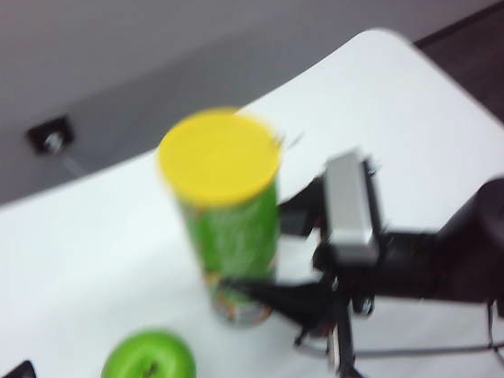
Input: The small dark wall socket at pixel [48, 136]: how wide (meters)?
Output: I'd say 0.089 meters.
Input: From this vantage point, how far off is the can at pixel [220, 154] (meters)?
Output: Its depth is about 0.225 meters.
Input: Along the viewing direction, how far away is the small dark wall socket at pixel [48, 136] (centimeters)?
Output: Its depth is about 89.8 centimeters.
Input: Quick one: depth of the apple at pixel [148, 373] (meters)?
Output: It's 0.332 meters away.
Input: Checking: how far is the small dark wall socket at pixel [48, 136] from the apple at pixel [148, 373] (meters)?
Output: Around 0.718 meters, point to point.
